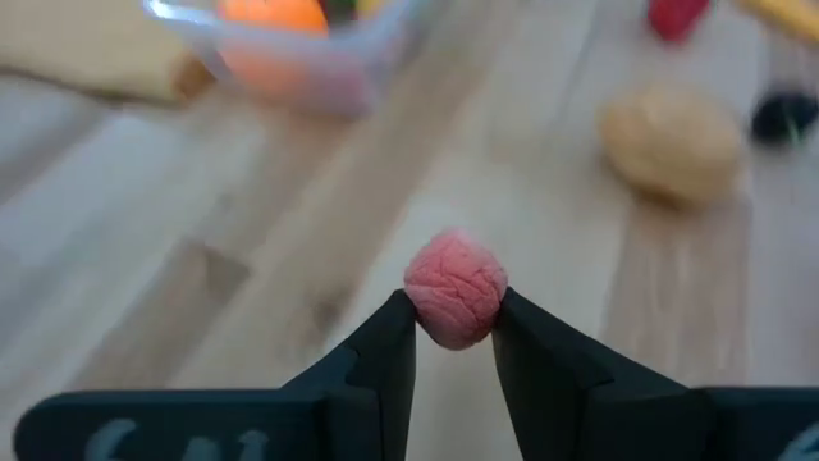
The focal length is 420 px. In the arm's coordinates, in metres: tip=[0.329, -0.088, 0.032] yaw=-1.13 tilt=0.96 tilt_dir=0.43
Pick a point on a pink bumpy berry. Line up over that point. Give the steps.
Pink bumpy berry: at (456, 288)
Where the gripper would land: (451, 307)
Gap right in the image ≈ 0.000 m
Gap up in the image ≈ -0.003 m
Image right, in the arm's axes = (cos(yaw), sin(yaw)) = (cos(-1.13), sin(-1.13)) = (0.427, -0.904)
Image up, in the arm's axes = (-sin(yaw), cos(yaw)) = (0.904, 0.427)
Move = gap right * image right + gap up * image up = 0.000 * (0.427, -0.904) + (-0.003) * (0.904, 0.427) = (-0.003, -0.001) m
Goal = tip + move = (0.329, -0.088) + (-0.003, -0.001) = (0.326, -0.089) m
Distance to move = sqrt((-0.003)^2 + (-0.001)^2) = 0.003 m
Lined up already (within 0.02 m)? 0.003 < 0.02, so yes
